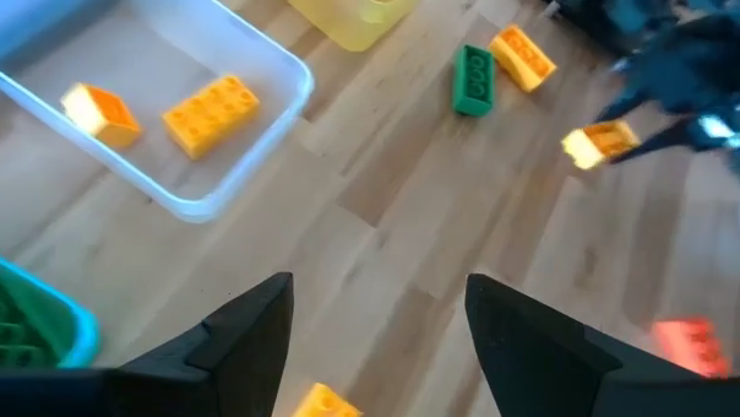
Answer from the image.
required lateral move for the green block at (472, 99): right
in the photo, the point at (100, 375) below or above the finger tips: below
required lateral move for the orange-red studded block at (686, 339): right
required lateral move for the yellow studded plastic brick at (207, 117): left
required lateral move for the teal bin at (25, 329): left
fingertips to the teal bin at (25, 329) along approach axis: 8.6 centimeters
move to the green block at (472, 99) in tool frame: right: 10.0 centimeters, up: 3.8 centimeters, forward: 28.4 centimeters
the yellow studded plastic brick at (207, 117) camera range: 28.3 centimeters
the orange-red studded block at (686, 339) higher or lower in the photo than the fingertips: lower
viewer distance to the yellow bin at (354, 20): 33.4 centimeters
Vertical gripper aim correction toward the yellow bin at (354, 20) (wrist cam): up
